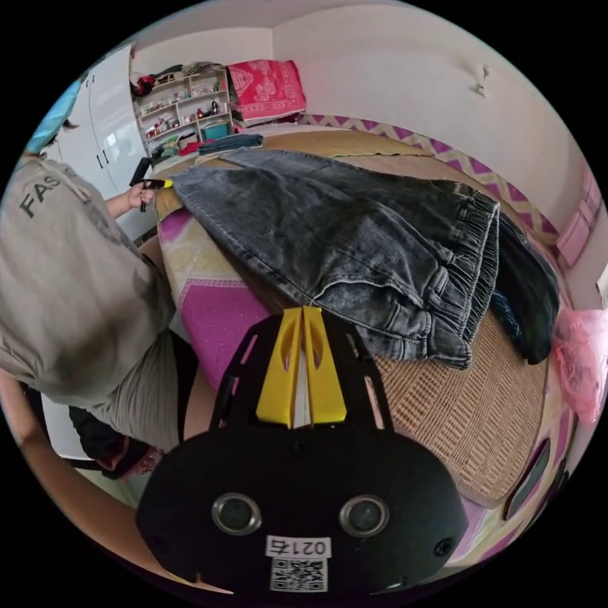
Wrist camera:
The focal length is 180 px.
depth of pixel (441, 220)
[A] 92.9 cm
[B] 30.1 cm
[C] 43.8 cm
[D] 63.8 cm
[C] 43.8 cm

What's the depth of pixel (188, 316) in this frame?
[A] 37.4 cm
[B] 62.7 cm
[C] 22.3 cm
[A] 37.4 cm

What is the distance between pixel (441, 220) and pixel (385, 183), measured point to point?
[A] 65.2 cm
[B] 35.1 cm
[B] 35.1 cm

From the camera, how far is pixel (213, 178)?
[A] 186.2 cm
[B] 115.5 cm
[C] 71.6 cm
[C] 71.6 cm

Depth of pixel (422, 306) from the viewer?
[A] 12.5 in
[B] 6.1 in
[A] 12.5 in

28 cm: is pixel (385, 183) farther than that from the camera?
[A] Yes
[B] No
[A] Yes

